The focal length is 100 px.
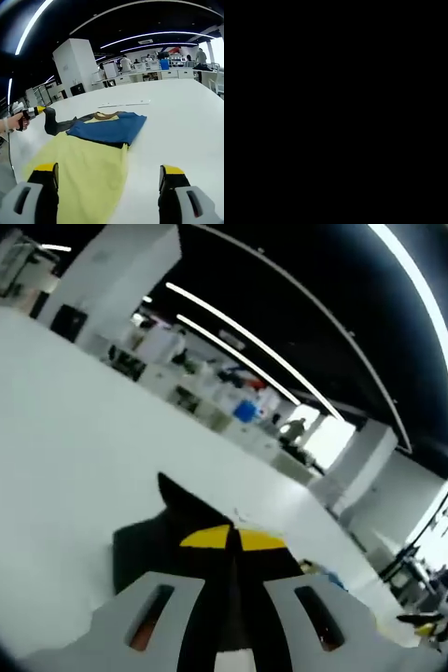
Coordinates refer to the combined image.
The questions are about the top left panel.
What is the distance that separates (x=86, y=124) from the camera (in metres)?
0.408

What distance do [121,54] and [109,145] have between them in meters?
6.889

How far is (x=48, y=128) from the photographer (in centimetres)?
43.1

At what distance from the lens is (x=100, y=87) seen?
3079 millimetres

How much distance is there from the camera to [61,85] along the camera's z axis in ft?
10.705

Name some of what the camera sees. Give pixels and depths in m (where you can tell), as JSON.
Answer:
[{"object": "brown collar", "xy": [102, 116], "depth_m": 0.422}, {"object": "dark grey sleeve", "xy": [51, 125], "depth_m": 0.432}, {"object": "thin pale strip", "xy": [124, 103], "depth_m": 0.519}, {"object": "white pillar", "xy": [74, 60], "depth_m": 2.461}, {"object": "white table", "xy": [195, 121]}]

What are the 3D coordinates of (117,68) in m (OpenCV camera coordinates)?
(0.153, -1.171, 2.486)

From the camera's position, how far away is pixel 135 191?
125 millimetres

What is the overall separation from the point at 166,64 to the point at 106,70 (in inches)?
59.27

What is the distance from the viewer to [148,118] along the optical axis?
0.329 m

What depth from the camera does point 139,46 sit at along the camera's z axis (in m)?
5.064

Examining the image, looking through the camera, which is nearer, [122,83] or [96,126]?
[96,126]

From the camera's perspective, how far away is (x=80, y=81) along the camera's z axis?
272.9 cm

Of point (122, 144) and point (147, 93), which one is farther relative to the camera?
point (147, 93)

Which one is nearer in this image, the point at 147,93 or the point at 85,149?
the point at 85,149

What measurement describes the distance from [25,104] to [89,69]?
4345mm

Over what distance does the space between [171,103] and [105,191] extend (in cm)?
40.9

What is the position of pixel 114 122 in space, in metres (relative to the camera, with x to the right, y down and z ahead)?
(0.009, 0.039, 0.348)
